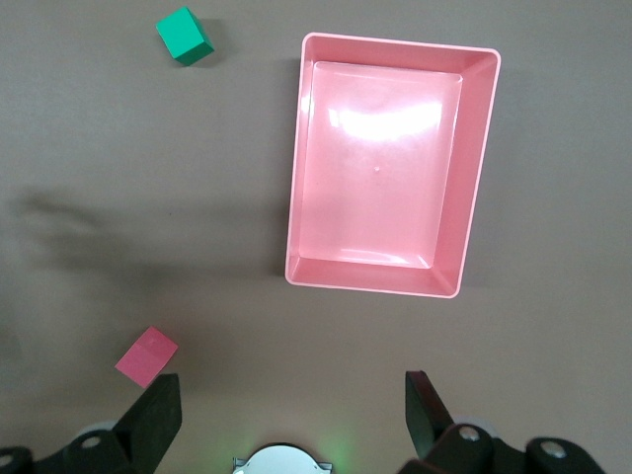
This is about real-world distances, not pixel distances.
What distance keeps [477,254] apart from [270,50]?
1.458 ft

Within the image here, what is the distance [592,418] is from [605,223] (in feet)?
1.17

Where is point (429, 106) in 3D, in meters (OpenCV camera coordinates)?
(0.163, -0.195, 0.560)

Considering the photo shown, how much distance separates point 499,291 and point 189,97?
57.7 centimetres

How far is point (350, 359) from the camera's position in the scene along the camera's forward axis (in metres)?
0.66

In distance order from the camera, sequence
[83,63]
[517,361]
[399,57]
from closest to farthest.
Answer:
[399,57] → [83,63] → [517,361]

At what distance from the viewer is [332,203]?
59.9cm

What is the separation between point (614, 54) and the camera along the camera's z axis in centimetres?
53.8

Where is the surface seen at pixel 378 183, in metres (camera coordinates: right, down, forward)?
(0.093, -0.085, 0.589)

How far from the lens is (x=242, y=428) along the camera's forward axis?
701mm

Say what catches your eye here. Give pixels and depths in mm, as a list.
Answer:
- pink tray (476, 178): 488 mm

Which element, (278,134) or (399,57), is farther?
(278,134)

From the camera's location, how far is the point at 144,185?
599mm

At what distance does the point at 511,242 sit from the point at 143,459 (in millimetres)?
610

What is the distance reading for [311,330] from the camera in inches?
25.60

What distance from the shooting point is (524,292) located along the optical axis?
0.62 m

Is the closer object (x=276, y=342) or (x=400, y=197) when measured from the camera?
(x=400, y=197)

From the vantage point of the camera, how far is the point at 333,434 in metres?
0.70
